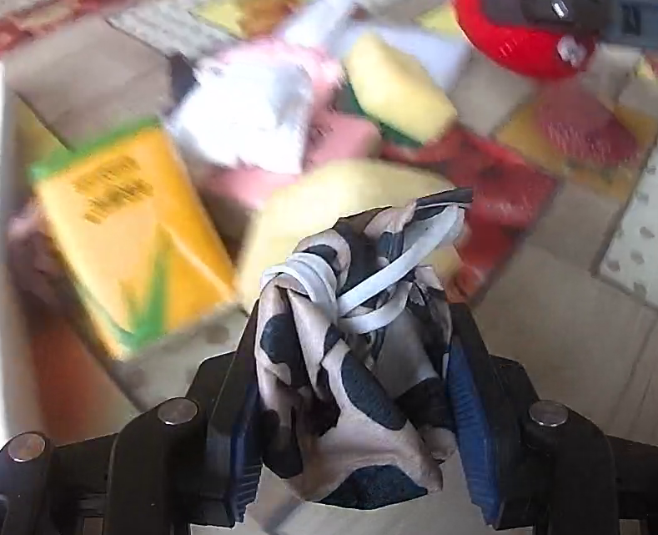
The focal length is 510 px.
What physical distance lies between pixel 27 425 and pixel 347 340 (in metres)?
0.114

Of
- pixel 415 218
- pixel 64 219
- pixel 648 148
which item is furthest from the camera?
pixel 648 148

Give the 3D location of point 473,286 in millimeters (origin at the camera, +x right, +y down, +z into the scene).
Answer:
(58, 9, 202)

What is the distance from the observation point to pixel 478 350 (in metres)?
0.098

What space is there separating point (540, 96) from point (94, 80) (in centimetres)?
30.3

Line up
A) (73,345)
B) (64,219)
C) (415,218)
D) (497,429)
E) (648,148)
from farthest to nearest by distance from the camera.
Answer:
(648,148) > (73,345) > (64,219) > (415,218) > (497,429)

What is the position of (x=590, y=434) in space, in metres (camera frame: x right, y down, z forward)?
(0.041, 0.028, 0.072)

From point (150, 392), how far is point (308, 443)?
98 mm

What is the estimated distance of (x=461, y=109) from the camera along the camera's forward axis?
28.3 centimetres

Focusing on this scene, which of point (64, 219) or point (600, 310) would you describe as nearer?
point (64, 219)

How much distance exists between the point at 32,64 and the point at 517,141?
1.173ft

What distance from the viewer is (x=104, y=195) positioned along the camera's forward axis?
0.528 feet

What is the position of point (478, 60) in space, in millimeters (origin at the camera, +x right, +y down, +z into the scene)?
(103, -142, 324)

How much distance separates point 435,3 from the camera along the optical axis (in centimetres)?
39.2

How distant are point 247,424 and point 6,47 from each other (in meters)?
0.443

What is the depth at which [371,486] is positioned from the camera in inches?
3.62

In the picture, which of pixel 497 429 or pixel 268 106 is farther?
pixel 268 106

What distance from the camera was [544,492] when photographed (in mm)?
67

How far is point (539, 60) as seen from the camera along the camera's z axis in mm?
192

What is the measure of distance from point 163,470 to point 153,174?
12.0cm

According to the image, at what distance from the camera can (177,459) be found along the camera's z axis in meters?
0.075

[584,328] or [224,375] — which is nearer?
[224,375]

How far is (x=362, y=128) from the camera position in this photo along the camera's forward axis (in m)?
0.221
